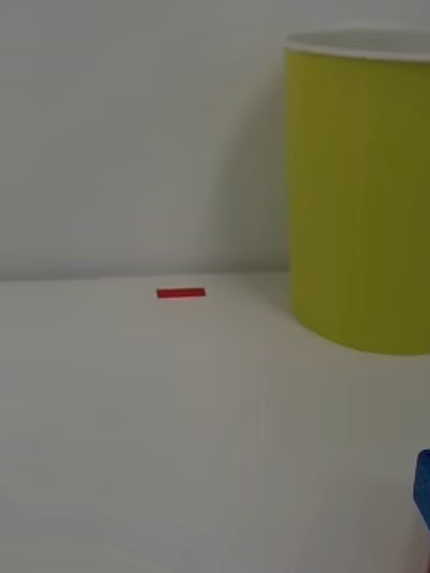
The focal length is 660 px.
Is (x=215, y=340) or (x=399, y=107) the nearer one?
(x=399, y=107)

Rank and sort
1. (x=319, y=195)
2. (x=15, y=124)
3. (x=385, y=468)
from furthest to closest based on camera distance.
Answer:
(x=15, y=124) → (x=319, y=195) → (x=385, y=468)

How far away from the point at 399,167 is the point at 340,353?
0.158 meters

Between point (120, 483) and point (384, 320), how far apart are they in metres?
0.243

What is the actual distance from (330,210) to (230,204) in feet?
0.535

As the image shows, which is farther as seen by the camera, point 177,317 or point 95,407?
point 177,317

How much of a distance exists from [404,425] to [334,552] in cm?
12.9

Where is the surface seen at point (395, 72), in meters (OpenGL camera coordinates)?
(0.112, 0.134, -0.415)

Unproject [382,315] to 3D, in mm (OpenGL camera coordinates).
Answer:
(129, -23, -513)

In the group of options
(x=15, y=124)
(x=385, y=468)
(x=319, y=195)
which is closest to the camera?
(x=385, y=468)

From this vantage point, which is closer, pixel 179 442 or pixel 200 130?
pixel 179 442

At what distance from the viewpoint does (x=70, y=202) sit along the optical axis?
61.6 cm

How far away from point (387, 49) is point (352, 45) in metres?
0.032

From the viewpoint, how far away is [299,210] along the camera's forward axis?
52.7 centimetres

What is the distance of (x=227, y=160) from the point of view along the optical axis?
61.7 centimetres

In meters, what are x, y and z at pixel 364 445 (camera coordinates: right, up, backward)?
(0.096, -0.104, -0.430)

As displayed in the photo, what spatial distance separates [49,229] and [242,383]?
0.260 meters

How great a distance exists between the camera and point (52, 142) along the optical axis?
58.8 centimetres

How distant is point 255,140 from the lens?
611mm

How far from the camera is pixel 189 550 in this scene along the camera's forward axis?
34.4cm

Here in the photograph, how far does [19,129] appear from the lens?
579 mm

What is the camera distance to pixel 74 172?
23.77 inches

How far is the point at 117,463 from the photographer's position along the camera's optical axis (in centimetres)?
40.6
